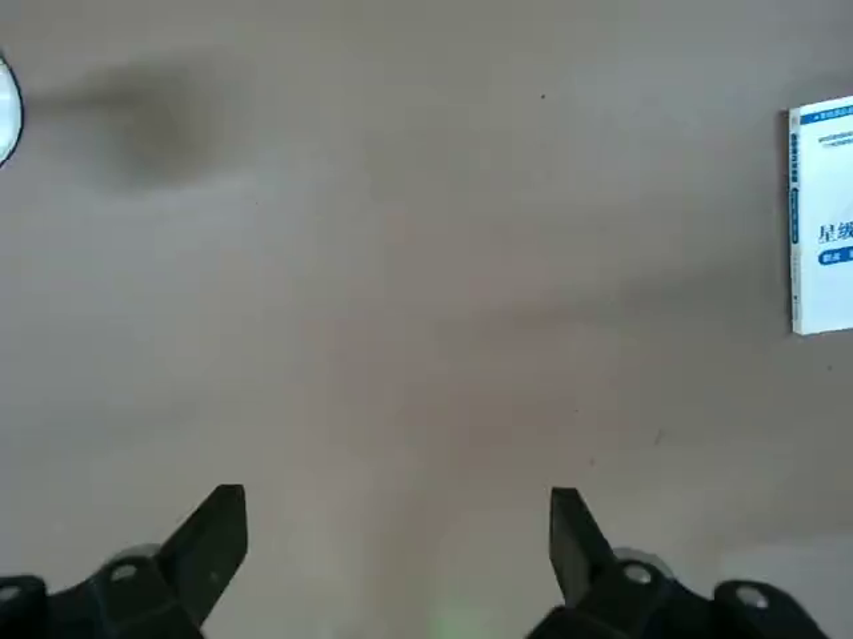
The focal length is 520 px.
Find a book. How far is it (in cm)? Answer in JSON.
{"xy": [821, 125], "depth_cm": 49.8}
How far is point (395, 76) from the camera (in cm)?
50.3
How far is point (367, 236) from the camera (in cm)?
53.9
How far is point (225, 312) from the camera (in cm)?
55.4
